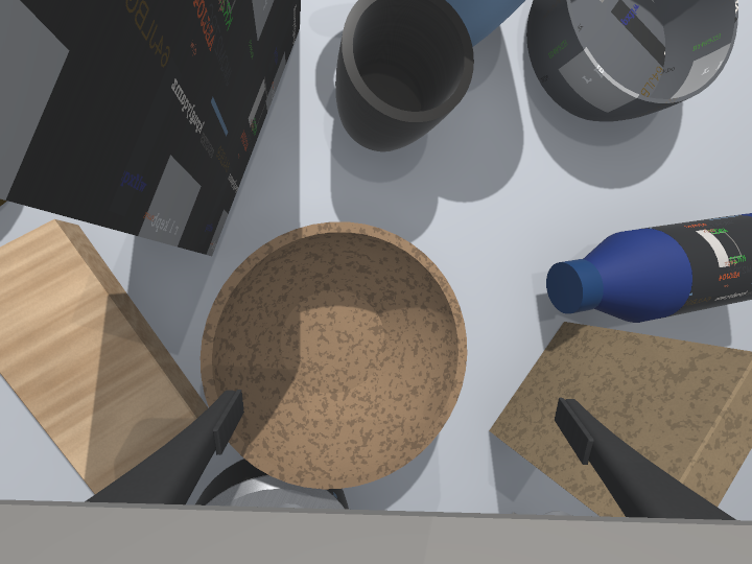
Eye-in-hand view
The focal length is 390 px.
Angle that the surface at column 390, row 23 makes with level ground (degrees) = 88°
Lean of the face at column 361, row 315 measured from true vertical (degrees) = 90°
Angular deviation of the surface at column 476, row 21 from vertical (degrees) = 5°
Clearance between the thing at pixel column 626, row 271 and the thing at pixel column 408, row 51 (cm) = 10.4 centimeters
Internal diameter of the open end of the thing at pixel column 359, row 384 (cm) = 11.4 centimeters
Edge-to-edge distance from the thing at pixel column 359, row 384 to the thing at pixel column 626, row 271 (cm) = 7.0 centimeters
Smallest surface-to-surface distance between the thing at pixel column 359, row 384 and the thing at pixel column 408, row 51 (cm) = 4.5 centimeters
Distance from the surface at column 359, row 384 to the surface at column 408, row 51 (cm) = 18.4 centimeters
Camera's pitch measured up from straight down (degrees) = 13°
